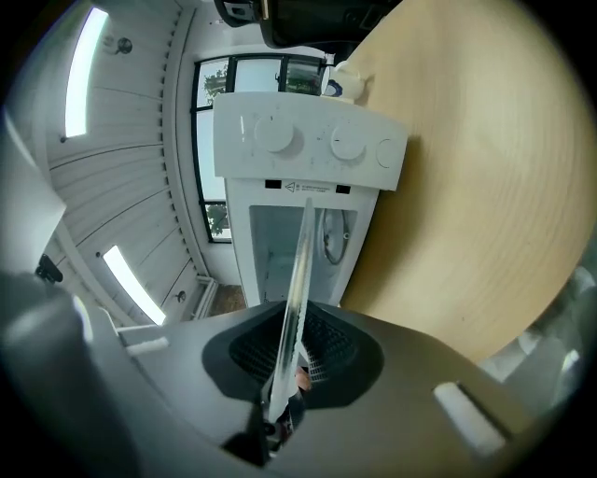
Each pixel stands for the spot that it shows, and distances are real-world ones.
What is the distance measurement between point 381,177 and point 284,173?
116 millimetres

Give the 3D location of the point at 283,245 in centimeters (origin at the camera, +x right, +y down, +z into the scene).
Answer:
(-6.1, 3.0, 54.7)

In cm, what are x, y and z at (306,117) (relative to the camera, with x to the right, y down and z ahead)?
(0.7, -11.7, 11.3)

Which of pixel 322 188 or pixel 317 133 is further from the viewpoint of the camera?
pixel 322 188

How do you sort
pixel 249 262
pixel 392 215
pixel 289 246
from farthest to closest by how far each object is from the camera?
1. pixel 289 246
2. pixel 249 262
3. pixel 392 215

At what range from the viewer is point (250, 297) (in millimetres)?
281

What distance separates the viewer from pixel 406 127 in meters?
0.114

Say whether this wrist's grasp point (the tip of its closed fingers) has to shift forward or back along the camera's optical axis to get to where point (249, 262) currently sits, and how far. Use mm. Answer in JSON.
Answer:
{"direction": "forward", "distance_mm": 129}

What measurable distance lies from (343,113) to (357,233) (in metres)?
0.174

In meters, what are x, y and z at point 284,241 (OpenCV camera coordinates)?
(-0.057, 0.015, 0.538)

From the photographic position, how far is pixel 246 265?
0.239m

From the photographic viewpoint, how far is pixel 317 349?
83 mm

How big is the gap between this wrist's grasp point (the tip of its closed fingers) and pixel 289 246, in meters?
0.451

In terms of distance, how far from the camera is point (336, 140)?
0.126 meters

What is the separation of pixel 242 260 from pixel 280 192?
13.4 centimetres

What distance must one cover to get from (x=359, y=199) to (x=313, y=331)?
18.0 centimetres

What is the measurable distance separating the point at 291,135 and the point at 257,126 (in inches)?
1.38

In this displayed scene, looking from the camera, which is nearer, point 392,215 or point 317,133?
point 317,133

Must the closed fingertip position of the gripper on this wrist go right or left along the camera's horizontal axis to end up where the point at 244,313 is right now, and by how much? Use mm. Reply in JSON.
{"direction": "left", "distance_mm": 27}

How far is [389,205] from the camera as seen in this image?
0.186m

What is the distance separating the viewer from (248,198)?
0.183 metres

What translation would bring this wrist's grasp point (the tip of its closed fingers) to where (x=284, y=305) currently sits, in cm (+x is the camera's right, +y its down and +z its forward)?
(-0.3, -0.4, -1.1)

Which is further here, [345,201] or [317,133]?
[345,201]

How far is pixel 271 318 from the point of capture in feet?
0.265

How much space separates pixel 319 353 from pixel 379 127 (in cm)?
21.5

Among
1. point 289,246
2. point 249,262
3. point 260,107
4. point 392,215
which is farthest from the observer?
point 289,246

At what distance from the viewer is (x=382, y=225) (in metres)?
0.203
